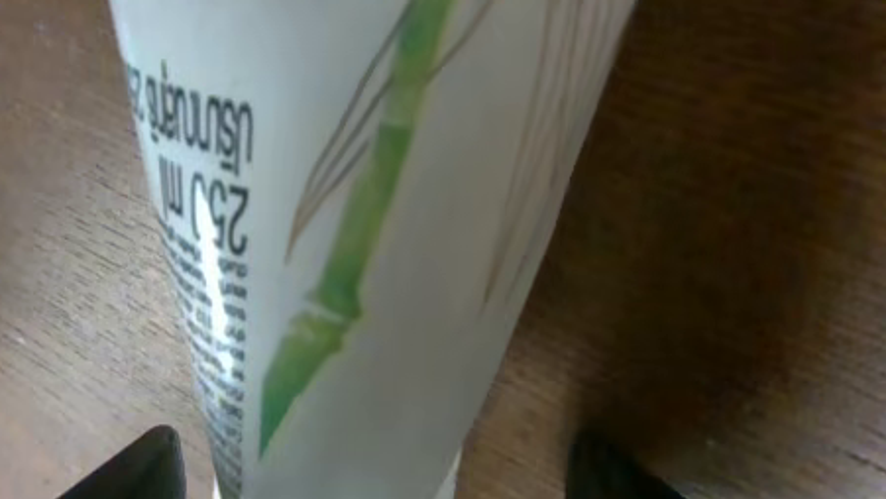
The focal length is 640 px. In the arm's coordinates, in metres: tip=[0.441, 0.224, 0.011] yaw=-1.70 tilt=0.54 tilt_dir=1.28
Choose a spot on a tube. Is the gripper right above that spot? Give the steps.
Tube: at (362, 213)
Where the gripper would land: (372, 464)
Offset right in the picture ≈ 0.007 m
Offset up in the picture ≈ 0.044 m
Picture right, in the arm's axes = (cos(yaw), sin(yaw)) = (cos(-1.70), sin(-1.70)) = (-0.129, -0.992)
Picture up, in the arm's axes = (-sin(yaw), cos(yaw)) = (0.992, -0.129)
Move = offset right × picture right + offset up × picture up = 0.007 × (-0.129, -0.992) + 0.044 × (0.992, -0.129) = (0.043, -0.013) m
Goal = tip + move = (0.441, 0.224) + (0.043, -0.013) = (0.484, 0.211) m
Distance to move = √(0.043² + (-0.013)²) = 0.045 m
Lined up (within 0.02 m)? 0.045 ≥ 0.02, so no
